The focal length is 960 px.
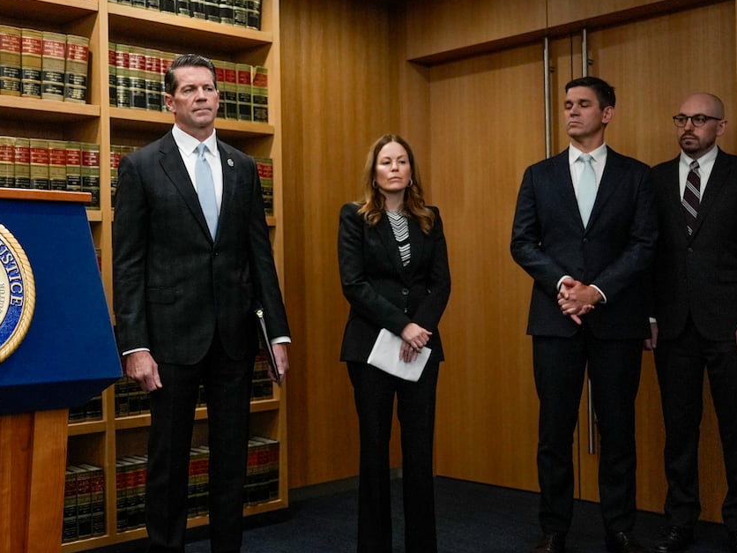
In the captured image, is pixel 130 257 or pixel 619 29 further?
pixel 619 29

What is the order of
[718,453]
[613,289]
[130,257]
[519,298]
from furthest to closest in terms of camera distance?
[519,298]
[718,453]
[613,289]
[130,257]

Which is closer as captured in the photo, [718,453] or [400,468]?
[718,453]

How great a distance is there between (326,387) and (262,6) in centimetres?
195

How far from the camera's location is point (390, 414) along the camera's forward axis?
139 inches

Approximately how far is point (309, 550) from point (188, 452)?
107cm

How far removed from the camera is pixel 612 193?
367cm

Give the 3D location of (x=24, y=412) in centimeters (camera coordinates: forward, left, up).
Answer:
(145, 53, -21)

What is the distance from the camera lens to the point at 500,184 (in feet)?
17.1

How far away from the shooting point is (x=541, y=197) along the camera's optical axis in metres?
3.76

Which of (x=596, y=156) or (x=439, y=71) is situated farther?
(x=439, y=71)

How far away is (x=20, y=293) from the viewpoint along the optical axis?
1.40 metres

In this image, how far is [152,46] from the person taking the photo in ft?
14.3

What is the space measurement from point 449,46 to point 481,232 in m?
1.03

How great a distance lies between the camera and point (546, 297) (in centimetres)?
369

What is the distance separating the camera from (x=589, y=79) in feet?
12.3

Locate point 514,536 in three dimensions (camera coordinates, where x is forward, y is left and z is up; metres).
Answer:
(4.08, -0.61, -1.09)

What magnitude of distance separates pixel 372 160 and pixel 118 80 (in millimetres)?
1211

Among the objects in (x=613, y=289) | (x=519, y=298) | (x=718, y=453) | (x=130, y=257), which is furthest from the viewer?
(x=519, y=298)

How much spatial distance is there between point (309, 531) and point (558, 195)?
1.79 metres

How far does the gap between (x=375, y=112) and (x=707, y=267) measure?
7.15 ft

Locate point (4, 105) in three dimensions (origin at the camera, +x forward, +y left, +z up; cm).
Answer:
(356, 139, 65)

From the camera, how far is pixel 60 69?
148 inches
